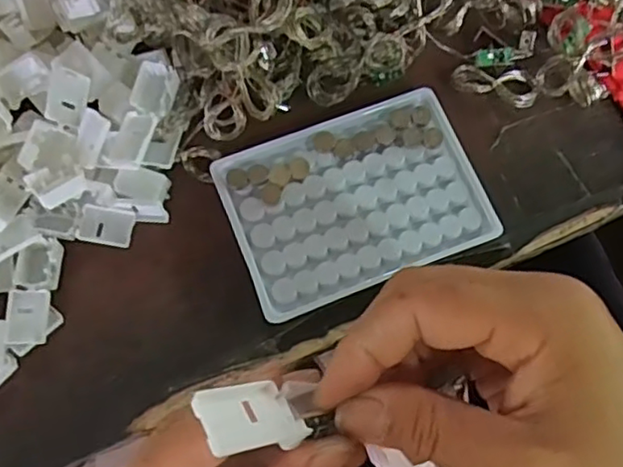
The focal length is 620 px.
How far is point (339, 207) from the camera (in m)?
0.326
